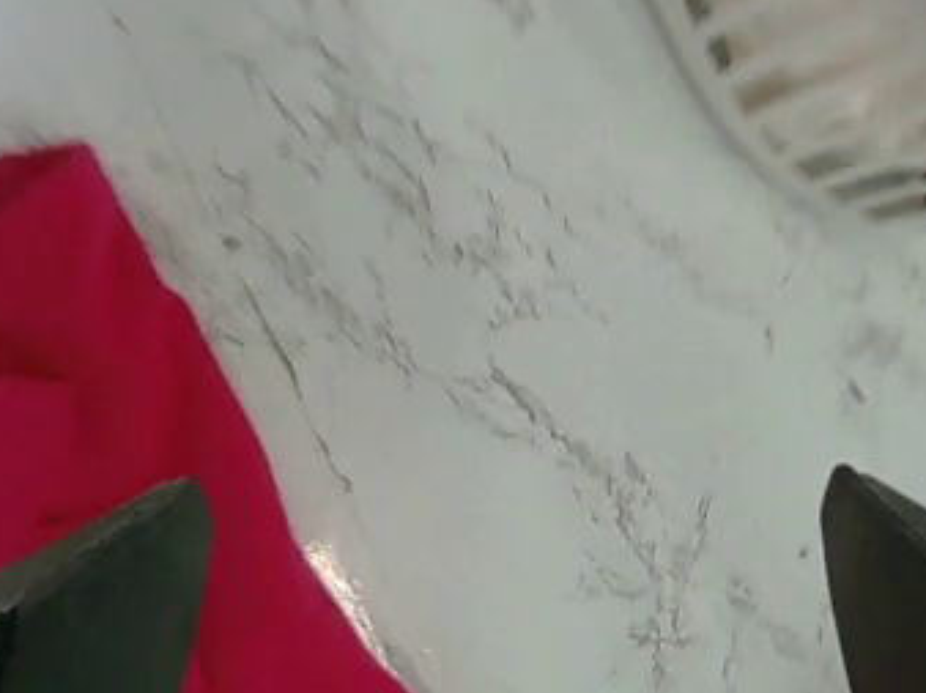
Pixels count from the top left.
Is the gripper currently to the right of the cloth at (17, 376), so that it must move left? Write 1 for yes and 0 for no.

1

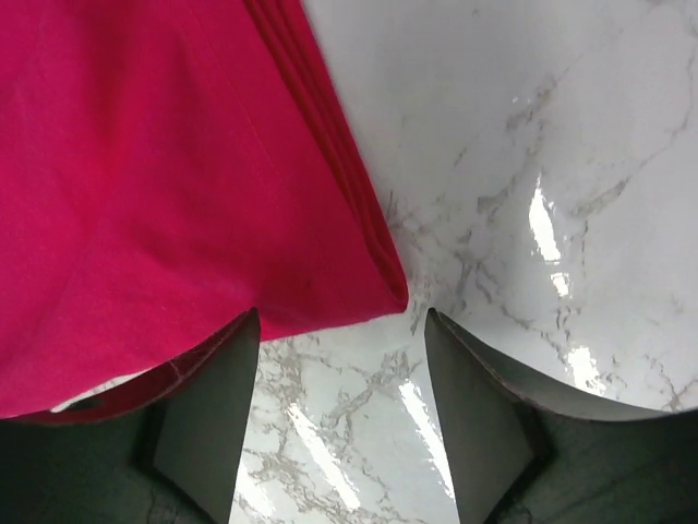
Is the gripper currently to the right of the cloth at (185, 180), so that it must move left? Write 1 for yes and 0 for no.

1

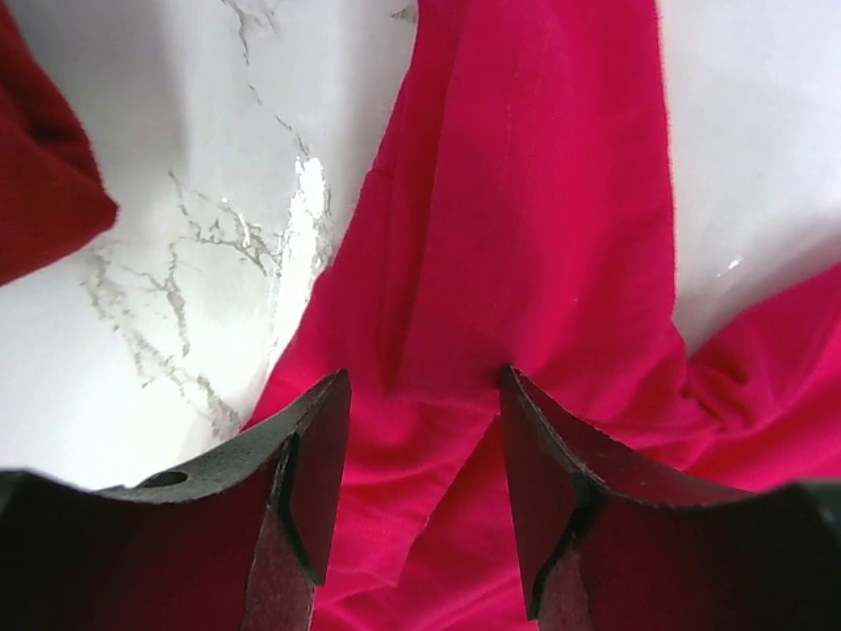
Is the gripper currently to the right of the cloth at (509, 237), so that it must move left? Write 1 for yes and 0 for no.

0

